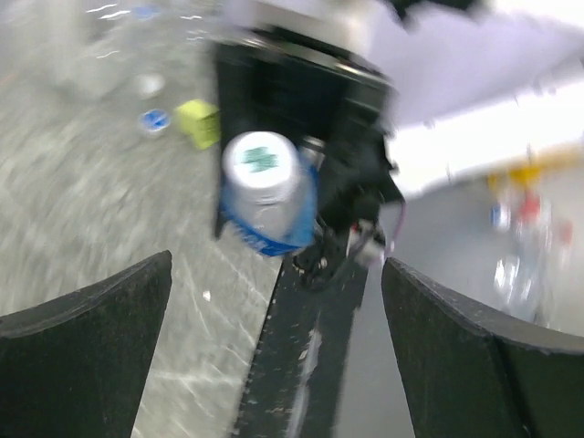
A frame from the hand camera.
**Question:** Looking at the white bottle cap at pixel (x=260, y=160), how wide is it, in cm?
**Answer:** 3.5 cm

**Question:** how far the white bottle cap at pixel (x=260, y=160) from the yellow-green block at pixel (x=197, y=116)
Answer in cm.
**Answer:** 30.9 cm

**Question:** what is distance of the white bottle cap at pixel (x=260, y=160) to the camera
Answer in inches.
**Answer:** 6.5 in

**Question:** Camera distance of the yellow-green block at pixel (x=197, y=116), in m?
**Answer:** 0.439 m

